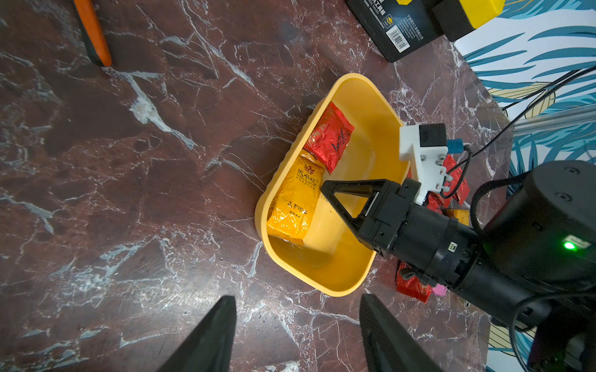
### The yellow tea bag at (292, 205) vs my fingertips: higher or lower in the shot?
higher

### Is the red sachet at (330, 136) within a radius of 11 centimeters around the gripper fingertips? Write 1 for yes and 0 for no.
0

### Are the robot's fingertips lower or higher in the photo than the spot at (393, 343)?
higher

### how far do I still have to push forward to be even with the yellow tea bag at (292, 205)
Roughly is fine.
14 centimeters

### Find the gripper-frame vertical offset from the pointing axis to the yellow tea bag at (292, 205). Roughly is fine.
down: 4 centimeters

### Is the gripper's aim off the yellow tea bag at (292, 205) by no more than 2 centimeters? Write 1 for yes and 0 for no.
0

